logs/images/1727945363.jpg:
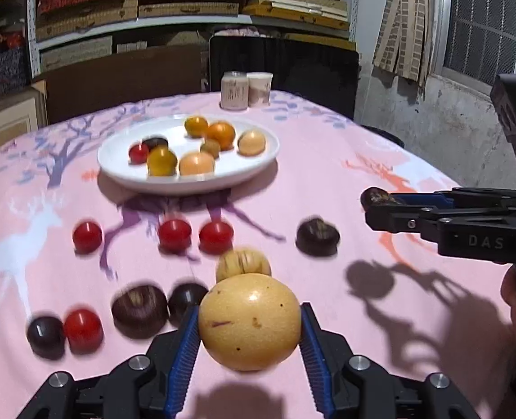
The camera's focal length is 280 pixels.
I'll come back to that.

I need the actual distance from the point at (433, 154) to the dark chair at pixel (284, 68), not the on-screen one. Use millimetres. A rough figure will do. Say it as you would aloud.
nine hundred ninety-three millimetres
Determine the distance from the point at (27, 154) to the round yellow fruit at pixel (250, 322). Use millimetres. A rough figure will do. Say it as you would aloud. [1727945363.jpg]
five hundred ninety-six millimetres
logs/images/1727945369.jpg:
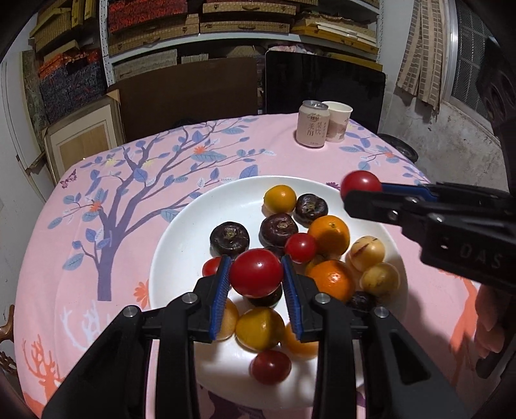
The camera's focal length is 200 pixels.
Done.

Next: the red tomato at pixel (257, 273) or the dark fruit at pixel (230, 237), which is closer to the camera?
the red tomato
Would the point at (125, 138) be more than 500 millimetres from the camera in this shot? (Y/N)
Y
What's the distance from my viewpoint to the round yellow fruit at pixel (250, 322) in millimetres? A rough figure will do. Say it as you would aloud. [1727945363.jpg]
ninety-five millimetres
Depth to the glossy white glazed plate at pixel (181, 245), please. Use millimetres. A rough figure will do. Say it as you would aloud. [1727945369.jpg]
one hundred ninety-five millimetres
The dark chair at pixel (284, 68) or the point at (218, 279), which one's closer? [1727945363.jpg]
the point at (218, 279)
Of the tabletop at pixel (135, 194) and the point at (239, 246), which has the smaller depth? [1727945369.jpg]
the point at (239, 246)
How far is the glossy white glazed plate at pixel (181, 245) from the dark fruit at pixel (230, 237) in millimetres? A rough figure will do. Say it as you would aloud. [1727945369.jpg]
fifty-three millimetres
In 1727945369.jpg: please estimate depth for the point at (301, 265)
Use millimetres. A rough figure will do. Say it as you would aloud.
one hundred eighty-three millimetres
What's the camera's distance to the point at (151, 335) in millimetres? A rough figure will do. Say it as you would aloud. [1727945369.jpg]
sixty-one millimetres
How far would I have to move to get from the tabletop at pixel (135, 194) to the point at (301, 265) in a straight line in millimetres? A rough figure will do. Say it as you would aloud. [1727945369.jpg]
two hundred seventy-one millimetres
